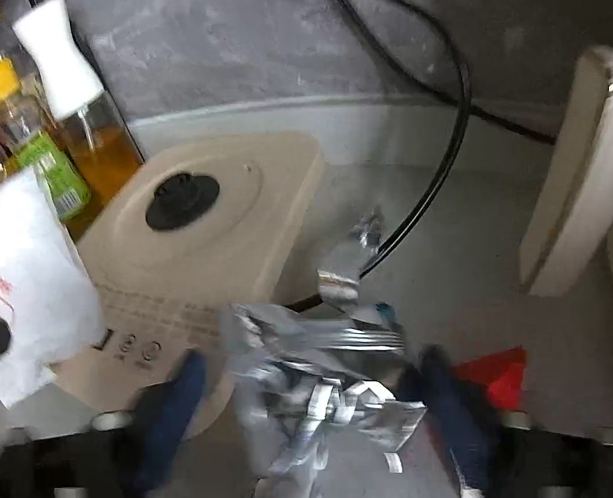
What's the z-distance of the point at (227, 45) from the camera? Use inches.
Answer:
Roughly 9.3 inches.
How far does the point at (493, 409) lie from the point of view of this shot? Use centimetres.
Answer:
I'd estimate 7.7 centimetres.
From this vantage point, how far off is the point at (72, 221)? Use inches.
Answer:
Roughly 10.8 inches from the viewpoint.
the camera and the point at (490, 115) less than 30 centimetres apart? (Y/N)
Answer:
Y
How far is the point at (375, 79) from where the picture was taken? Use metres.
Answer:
The depth is 0.227 metres.
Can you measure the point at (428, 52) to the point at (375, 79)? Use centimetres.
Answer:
About 4.3 centimetres apart.
